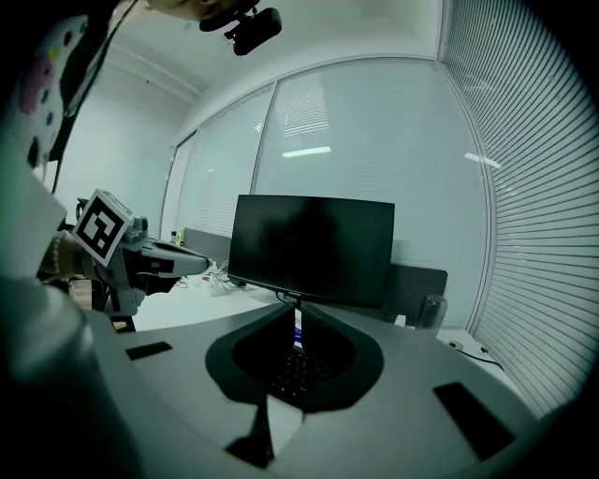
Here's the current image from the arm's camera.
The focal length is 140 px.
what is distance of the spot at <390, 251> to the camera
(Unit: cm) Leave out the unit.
41.8
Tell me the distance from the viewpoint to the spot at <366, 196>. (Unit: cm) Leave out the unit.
57.7
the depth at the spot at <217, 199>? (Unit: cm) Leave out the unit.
104.8
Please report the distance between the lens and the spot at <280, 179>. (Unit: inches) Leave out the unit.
30.6
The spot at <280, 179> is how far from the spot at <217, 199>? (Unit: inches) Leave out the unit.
24.7
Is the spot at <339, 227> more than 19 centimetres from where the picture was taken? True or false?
True
